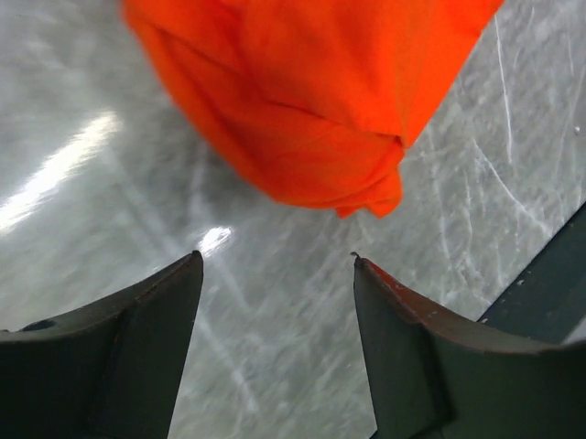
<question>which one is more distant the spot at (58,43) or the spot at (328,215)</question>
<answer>the spot at (328,215)</answer>
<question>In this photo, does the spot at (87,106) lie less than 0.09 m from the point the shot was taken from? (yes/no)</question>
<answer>no</answer>
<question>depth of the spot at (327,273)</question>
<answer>0.269 m</answer>
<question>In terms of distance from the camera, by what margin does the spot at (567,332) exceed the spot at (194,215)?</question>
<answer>0.166 m</answer>
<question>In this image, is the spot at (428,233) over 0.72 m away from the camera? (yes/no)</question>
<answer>no</answer>
